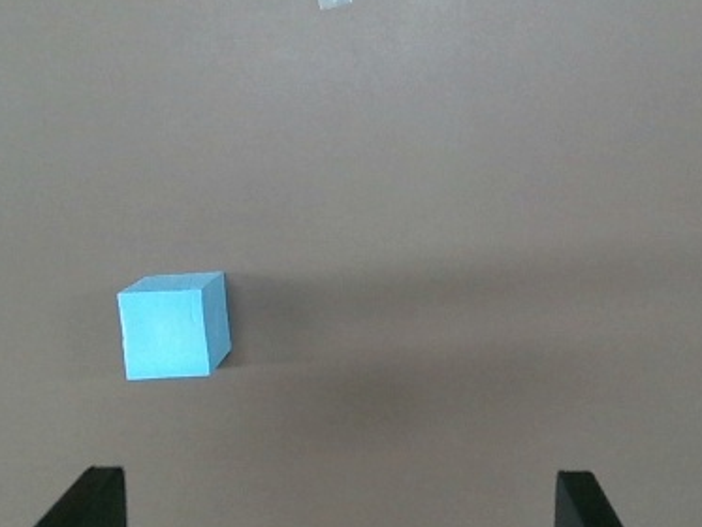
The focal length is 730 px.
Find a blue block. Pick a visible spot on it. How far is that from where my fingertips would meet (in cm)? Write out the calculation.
Where the fingertips would meet: pixel (344, 485), depth ≈ 16.4 cm
Blue block: pixel (172, 313), depth ≈ 48.7 cm
Forward = object depth - fingertip depth = 48.7 - 16.4 = 32.3 cm
Right of the fingertips ≈ -13.5 cm
Down from the fingertips ≈ 0.7 cm
Total distance = √(forward² + right² + down²) = √(32.3² + (-13.5)² + 0.7²) = 35.0 cm
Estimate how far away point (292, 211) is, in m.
0.540
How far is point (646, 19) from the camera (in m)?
0.512
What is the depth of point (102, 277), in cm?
55.2
